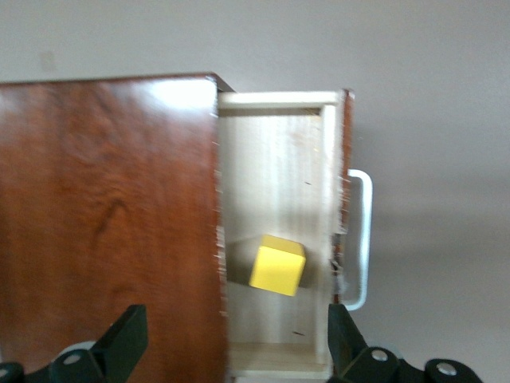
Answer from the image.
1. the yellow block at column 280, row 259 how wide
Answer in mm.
The yellow block at column 280, row 259: about 51mm.
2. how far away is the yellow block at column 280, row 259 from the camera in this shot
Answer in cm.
Close to 33.5cm.
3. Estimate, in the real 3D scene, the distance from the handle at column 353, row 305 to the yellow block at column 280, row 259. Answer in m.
Close to 0.112m.
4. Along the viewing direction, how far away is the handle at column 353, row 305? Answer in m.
Roughly 0.367m.
